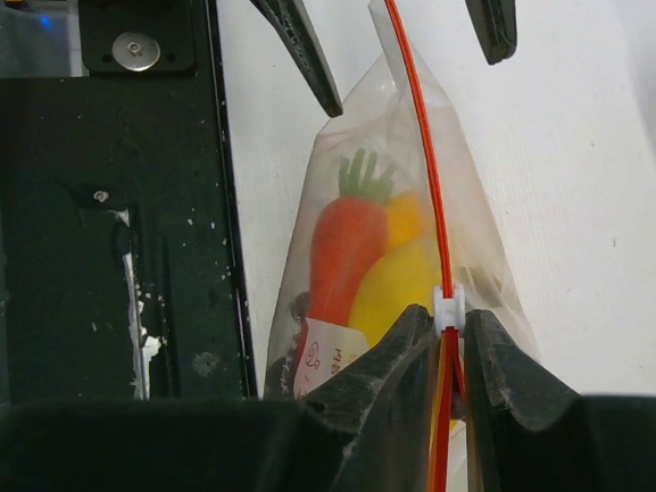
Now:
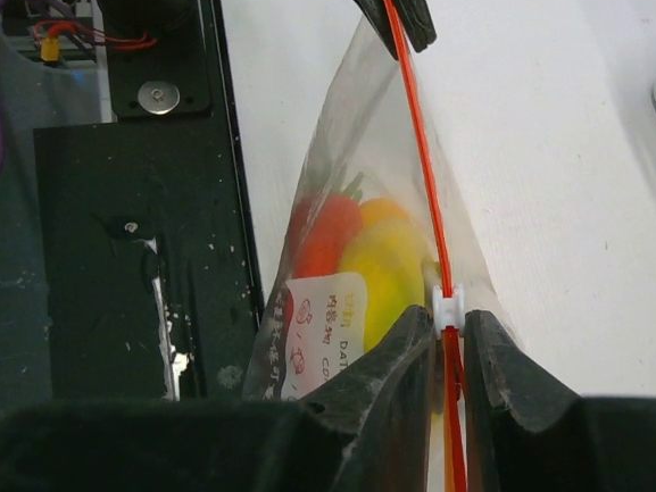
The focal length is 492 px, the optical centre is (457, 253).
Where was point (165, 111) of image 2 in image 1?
[143, 68]
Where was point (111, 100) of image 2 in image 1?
[82, 51]
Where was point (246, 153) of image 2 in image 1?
[232, 121]
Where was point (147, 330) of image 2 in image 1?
[115, 310]
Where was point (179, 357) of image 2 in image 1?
[150, 340]
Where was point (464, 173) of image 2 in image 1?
[469, 156]
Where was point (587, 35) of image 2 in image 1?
[610, 12]
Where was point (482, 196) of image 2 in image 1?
[487, 182]
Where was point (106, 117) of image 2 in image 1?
[76, 70]
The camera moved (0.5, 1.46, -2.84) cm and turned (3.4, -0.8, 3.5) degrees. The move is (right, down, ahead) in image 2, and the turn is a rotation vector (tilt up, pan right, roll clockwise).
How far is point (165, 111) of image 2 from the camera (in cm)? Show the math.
In image 1: (143, 68)
Lens distortion: small
Corrected for the turn = (143, 68) rotated by (-3.4, 0.8, -3.5) degrees = (149, 121)
Disparity in x = 149 - 165 = -16 px
Pixels from centre = 149 - 457 = -308 px
Depth = (focal length * move right - pixels from centre * move ahead) / disparity = (492 * 0.5 - (-308) * (-2.84)) / (-16) = (246 - 874.72) / (-16) = -628.72 / (-16) = 39.3 cm
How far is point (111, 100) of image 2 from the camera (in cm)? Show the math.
In image 1: (82, 51)
Lens distortion: small
Corrected for the turn = (82, 51) rotated by (-3.4, 0.8, -3.5) degrees = (90, 108)
Disparity in x = 90 - 111 = -21 px
Pixels from centre = 90 - 457 = -367 px
Depth = (focal length * move right - pixels from centre * move ahead) / disparity = (492 * 0.5 - (-367) * (-2.84)) / (-21) = (246 - 1042.28) / (-21) = -796.28 / (-21) = 37.9 cm
